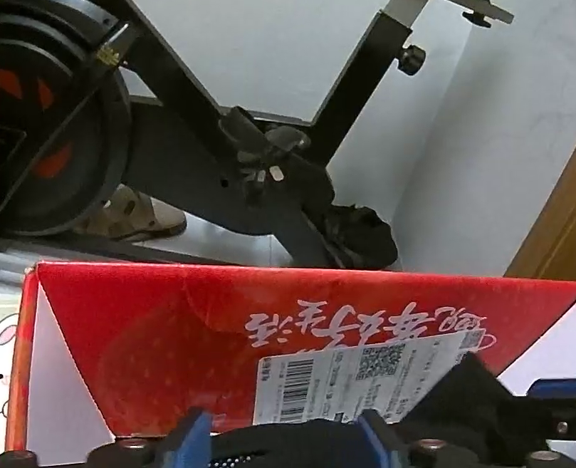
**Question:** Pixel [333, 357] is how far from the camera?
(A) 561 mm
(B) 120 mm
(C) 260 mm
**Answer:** C

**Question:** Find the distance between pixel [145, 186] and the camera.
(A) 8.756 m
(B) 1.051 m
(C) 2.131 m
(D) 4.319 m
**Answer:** B

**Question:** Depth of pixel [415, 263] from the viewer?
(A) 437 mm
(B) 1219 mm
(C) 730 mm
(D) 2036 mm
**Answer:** B

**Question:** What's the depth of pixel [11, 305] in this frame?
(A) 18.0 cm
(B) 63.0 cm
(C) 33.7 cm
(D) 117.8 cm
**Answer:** C

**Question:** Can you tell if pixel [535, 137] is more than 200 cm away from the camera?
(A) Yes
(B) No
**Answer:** B

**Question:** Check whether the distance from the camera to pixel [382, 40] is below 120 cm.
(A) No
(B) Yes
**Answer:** B

